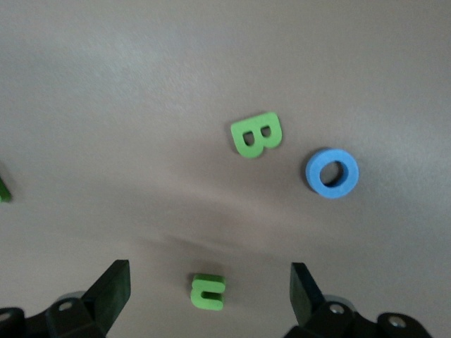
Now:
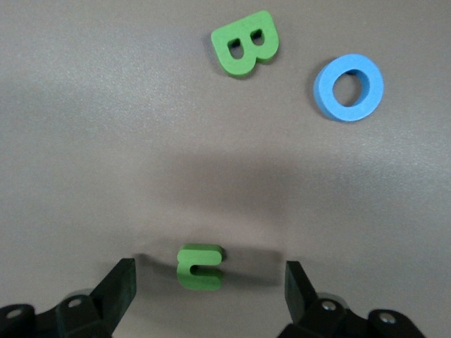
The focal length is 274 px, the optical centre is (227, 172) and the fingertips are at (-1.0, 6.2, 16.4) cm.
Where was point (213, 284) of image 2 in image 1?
[217, 305]
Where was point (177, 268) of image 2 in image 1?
[191, 292]
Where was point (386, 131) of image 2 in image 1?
[357, 207]
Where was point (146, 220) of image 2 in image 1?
[164, 256]
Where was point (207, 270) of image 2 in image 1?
[214, 294]
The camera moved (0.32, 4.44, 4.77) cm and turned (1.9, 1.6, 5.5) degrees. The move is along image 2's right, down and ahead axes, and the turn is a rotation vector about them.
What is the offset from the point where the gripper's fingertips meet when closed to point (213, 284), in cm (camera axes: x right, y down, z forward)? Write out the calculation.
Same point in image 1: (217, 305)
Lens distortion: small, but the parallax is too slight for a reliable depth
Estimated depth ≈ 14.8 cm
Right of the camera = (x - centre x) * depth / focal length = (213 - 227) * 14.8 / 274 = -0.8 cm
Down from the camera = (y - centre y) * depth / focal length = (284 - 172) * 14.8 / 274 = 6.0 cm
From the fingertips = (right, down, depth) - fingertips = (-0.8, 6.0, 14.8) - (-1.0, 6.2, 16.4) = (0.2, -0.2, -1.6) cm
Between the fingers? yes
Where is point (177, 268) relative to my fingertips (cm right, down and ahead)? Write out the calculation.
Same point in image 1: (191, 292)
Lens distortion: small
Without the rotation = (191, 292) rotated by (-1.9, -1.6, -5.5) degrees = (195, 307)
Shift in y = 307 - 268 = 39 px
Pixels from centre = 307 - 172 = 135 px
Depth = (focal length * move down - pixels from centre * move ahead) / shift = (274 * 4.44 - 135 * 4.77) / 39 = (1216.56 - 643.95) / 39 = 572.61 / 39 = 14.7 cm
Right of the camera = (x - centre x) * depth / focal length = (177 - 227) * 14.7 / 274 = -2.7 cm
Down from the camera = (y - centre y) * depth / focal length = (268 - 172) * 14.7 / 274 = 5.2 cm
From the fingertips = (right, down, depth) - fingertips = (-2.7, 5.2, 14.7) - (-1.0, 6.2, 16.4) = (-1.7, -1.0, -1.7) cm
Between the fingers? maybe
